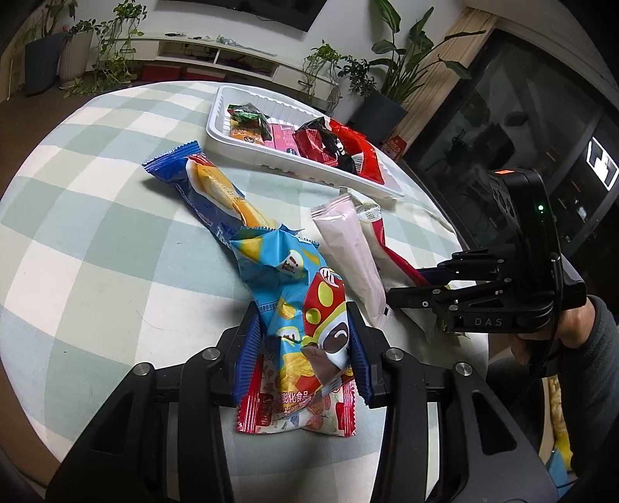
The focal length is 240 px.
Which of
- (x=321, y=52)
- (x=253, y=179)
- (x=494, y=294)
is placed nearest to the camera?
(x=494, y=294)

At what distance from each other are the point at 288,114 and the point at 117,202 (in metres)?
0.304

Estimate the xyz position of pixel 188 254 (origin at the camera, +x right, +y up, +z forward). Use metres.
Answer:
(-0.073, -0.005, 0.142)

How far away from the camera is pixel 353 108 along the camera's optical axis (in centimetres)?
191.5

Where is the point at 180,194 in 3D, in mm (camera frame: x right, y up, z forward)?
(-95, 41, 168)

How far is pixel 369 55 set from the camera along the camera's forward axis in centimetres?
165.3

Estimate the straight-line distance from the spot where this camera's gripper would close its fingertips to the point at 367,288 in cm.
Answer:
5.3

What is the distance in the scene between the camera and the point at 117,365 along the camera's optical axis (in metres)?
0.080

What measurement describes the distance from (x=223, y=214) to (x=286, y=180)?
10.6 centimetres

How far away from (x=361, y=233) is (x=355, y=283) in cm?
3.5

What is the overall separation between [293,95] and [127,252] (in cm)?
205.9

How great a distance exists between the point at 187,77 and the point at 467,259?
2106mm

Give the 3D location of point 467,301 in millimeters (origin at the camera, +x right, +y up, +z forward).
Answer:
(117, -38, 136)

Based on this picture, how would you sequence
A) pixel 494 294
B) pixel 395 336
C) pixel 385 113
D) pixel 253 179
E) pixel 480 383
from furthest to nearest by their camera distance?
pixel 385 113
pixel 253 179
pixel 395 336
pixel 494 294
pixel 480 383

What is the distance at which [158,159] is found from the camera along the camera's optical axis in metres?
0.152

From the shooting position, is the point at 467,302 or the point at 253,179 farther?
the point at 253,179

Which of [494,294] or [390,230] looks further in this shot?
[390,230]

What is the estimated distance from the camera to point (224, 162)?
0.700ft

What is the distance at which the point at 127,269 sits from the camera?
11.3 cm

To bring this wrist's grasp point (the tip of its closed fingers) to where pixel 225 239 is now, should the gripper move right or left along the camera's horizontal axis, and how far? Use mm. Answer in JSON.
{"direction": "left", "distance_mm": 51}

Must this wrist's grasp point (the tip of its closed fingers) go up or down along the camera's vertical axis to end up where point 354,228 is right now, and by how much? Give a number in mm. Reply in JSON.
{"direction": "up", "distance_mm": 48}

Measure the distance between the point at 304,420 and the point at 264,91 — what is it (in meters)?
0.548

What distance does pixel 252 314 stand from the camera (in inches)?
3.82

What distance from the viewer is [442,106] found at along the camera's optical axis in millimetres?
2014

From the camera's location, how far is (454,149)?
7.436ft

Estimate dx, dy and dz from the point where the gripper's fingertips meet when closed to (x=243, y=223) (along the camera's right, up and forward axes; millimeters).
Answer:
(-35, 49, 13)

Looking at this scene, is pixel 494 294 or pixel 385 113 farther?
pixel 385 113
